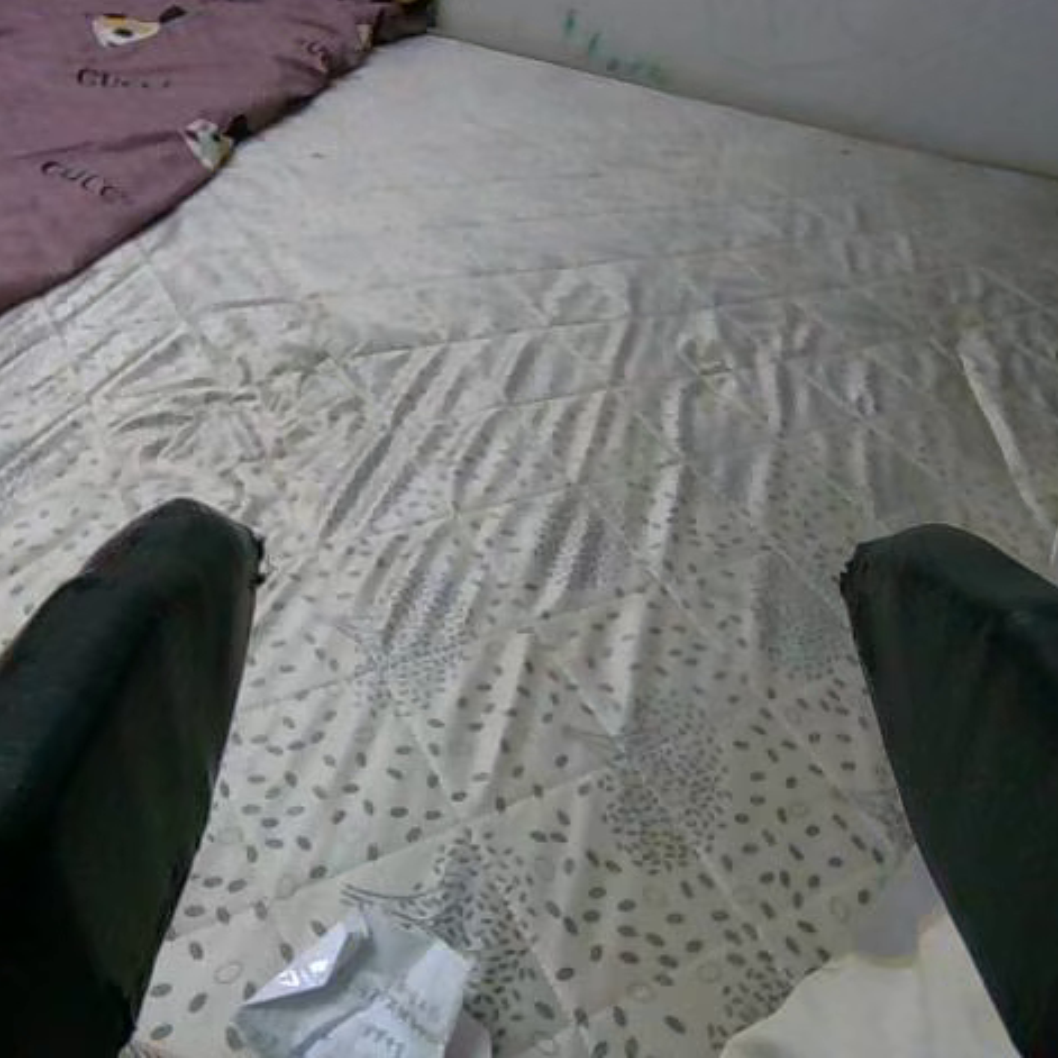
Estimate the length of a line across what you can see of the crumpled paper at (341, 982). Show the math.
Actual span ≈ 8.3 cm
Edges: (268, 982), (466, 982)
Span in pixels = 466 - 268 = 198 px
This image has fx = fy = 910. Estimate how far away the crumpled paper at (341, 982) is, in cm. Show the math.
Depth = focal length * actual span / span in pixels = 910 * 8.3 / 198 = 38.1 cm
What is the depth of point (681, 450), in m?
0.708
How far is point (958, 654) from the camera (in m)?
0.080
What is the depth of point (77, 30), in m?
1.112
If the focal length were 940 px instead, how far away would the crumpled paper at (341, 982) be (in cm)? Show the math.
Depth = focal length * actual span / span in pixels = 940 * 8.3 / 198 = 39.4 cm
